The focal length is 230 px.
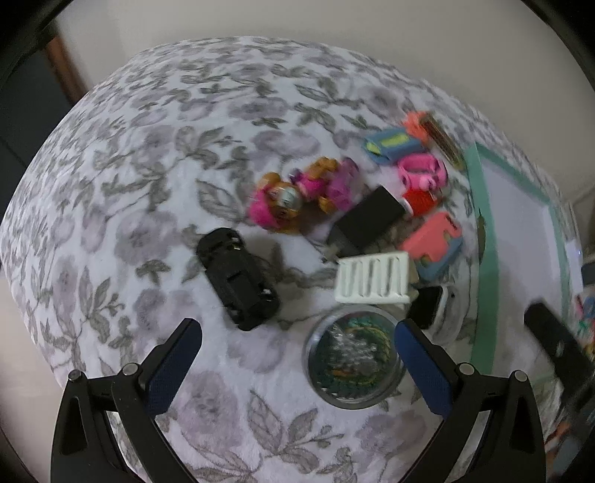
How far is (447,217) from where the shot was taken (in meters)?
0.174

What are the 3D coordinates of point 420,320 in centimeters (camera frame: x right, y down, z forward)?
(9.1, 4.8, 14.5)

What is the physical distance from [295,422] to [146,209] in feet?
0.742

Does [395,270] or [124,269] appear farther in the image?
[124,269]

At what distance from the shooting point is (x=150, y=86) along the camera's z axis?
26.0 cm

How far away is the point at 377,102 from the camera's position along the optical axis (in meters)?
0.248

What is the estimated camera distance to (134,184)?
19.1 cm

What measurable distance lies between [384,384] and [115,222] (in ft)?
0.897

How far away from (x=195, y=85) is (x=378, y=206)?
1.066 feet

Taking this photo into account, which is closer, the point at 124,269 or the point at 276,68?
the point at 124,269

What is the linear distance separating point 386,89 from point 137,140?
1.142 feet

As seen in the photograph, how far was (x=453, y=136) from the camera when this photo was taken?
24.1 cm

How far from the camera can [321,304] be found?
0.546ft

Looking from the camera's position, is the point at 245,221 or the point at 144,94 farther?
the point at 144,94

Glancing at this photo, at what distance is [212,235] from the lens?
155 mm

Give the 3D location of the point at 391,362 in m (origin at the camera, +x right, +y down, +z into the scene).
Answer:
(0.063, 0.071, 0.131)

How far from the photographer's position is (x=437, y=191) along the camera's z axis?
0.600 feet
